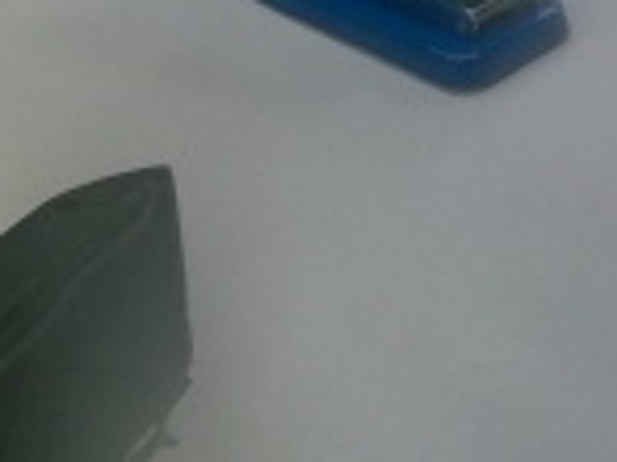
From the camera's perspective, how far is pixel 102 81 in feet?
0.950

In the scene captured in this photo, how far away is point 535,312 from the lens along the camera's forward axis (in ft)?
0.620

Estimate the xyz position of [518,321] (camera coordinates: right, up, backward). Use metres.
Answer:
(0.044, -0.019, -0.188)

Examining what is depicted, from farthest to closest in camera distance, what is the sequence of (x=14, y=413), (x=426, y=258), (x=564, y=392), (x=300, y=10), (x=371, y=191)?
(x=300, y=10), (x=371, y=191), (x=426, y=258), (x=564, y=392), (x=14, y=413)

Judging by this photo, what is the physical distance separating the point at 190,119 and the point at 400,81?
0.059 m

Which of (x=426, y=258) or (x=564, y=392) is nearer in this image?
(x=564, y=392)

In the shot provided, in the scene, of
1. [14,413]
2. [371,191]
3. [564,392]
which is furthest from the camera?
[371,191]

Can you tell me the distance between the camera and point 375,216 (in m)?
0.221

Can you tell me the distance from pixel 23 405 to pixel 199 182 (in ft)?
0.579

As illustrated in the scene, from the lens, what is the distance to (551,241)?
203 mm

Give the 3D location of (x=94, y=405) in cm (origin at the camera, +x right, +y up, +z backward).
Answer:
(-1.6, -1.3, -7.7)

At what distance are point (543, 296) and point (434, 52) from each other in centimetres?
9.3

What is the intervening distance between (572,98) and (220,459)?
0.133 m

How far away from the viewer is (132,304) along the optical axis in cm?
8.2

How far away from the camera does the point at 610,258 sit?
0.196 metres

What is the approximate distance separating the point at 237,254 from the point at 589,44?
124mm

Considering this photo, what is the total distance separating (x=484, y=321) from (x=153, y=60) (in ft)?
0.499

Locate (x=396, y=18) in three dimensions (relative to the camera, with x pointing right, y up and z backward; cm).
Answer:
(2.6, 6.4, -27.2)

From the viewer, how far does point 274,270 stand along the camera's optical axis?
21.4 cm

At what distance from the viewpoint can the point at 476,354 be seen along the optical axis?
7.26 inches

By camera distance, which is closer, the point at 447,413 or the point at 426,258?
the point at 447,413

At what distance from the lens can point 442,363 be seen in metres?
0.184

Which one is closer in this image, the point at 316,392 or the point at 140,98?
the point at 316,392
